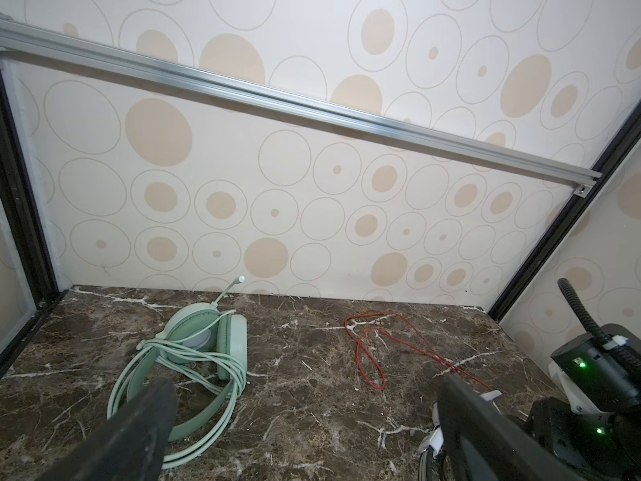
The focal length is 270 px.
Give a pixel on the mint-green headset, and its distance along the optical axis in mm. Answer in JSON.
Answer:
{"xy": [210, 333], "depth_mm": 447}

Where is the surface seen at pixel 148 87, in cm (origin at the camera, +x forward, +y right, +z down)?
(41.5, -27.6, -22.8)

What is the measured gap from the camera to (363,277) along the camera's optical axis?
0.732m

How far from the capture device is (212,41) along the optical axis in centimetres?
40.7

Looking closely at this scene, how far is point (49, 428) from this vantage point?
340 mm

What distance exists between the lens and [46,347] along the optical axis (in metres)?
0.418

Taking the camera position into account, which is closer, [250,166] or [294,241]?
[250,166]

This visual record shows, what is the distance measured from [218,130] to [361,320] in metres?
0.517

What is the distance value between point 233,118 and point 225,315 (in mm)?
325

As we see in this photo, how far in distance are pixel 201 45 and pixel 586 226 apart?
0.960 metres

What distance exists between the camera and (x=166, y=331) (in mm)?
425

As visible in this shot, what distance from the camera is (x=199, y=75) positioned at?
1.305 feet

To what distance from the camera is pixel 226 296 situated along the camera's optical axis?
624mm

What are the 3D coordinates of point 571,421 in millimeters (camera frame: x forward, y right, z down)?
(342, 301, 204)

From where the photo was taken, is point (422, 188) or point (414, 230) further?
point (414, 230)

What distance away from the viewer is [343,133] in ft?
1.734

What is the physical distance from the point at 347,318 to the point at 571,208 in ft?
2.130

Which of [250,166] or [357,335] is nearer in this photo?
[250,166]
